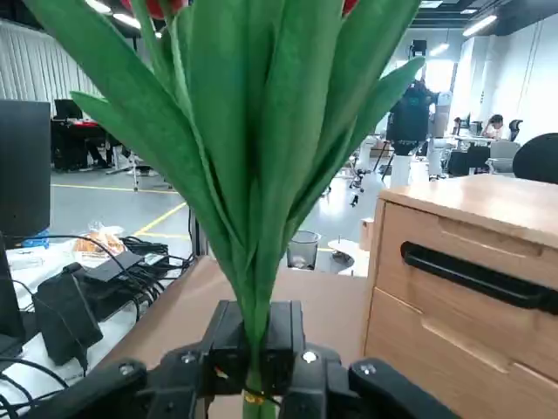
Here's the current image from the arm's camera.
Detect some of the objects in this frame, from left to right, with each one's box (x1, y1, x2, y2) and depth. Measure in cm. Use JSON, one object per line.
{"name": "black monitor", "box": [0, 100, 51, 249], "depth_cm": 72.0}
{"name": "black monitor", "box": [0, 233, 37, 357], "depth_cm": 64.1}
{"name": "black power adapter", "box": [33, 264, 103, 371], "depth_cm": 61.2}
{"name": "black office chair", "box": [51, 119, 87, 171], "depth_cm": 585.6}
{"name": "clear plastic bag", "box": [73, 222, 126, 267], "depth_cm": 85.3}
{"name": "mesh trash can", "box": [287, 230, 320, 270], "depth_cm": 251.3}
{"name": "wooden drawer cabinet", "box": [364, 175, 558, 419], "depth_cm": 41.2}
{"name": "black office chair", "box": [466, 145, 490, 172], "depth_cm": 588.2}
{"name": "gray chair", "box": [487, 141, 521, 174], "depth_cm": 556.5}
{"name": "black office chair", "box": [509, 120, 523, 141], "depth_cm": 601.7}
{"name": "black office chair", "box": [513, 133, 558, 184], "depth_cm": 117.2}

